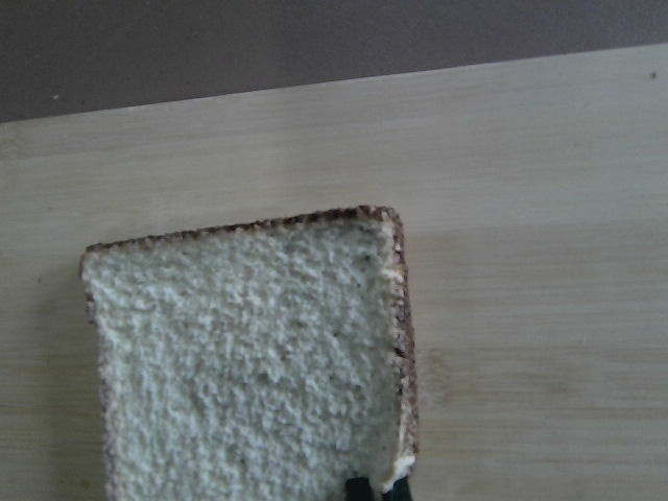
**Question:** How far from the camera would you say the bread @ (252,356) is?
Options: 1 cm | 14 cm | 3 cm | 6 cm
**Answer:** 14 cm

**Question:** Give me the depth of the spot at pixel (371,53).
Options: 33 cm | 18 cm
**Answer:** 18 cm

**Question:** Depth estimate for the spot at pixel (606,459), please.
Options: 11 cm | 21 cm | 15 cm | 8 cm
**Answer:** 15 cm

